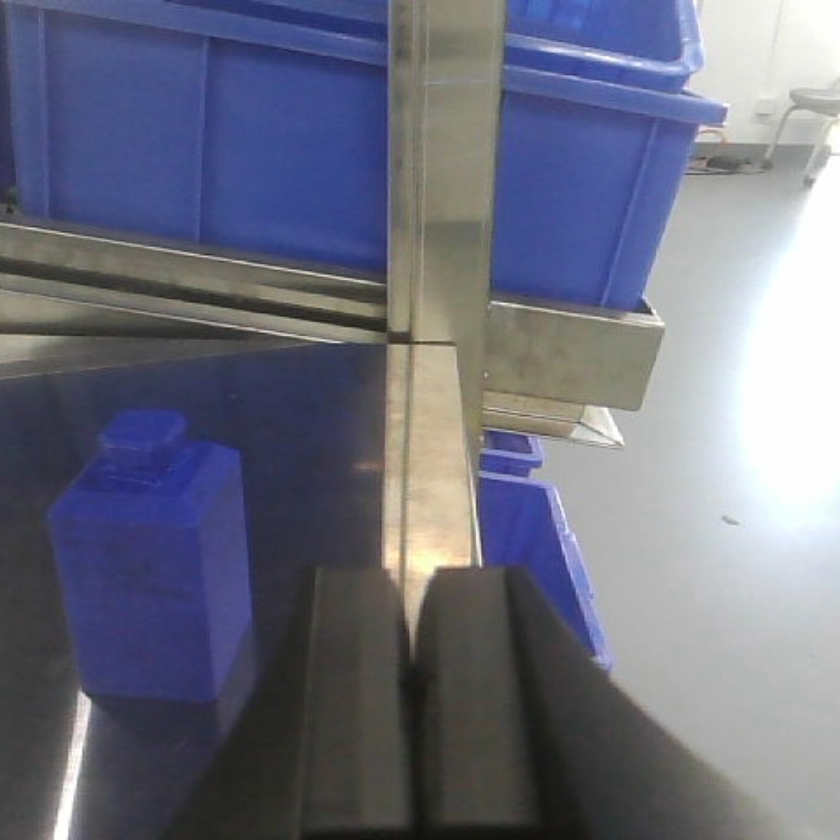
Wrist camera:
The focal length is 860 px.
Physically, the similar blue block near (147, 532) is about 9.2cm in length.
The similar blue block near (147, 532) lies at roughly 25.4cm from the camera.
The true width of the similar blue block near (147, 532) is 5.8cm.
